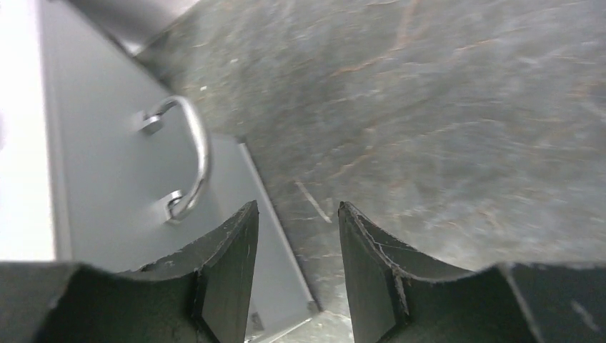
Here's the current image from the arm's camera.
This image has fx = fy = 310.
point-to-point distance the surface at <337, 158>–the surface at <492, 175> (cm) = 14
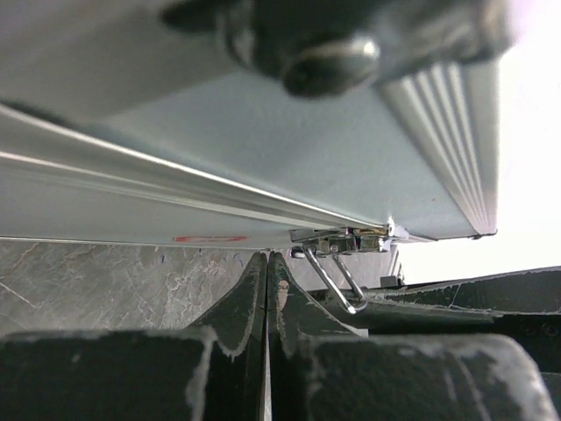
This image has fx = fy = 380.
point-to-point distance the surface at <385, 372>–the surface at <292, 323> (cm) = 5
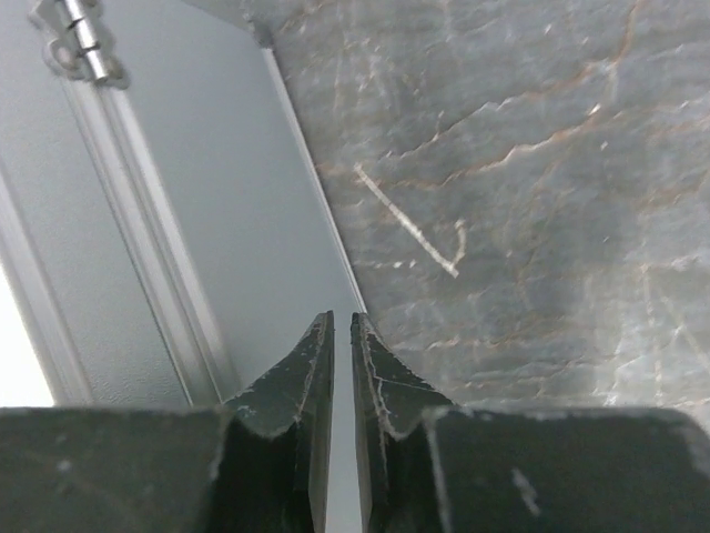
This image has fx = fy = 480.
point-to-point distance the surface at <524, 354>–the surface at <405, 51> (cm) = 14
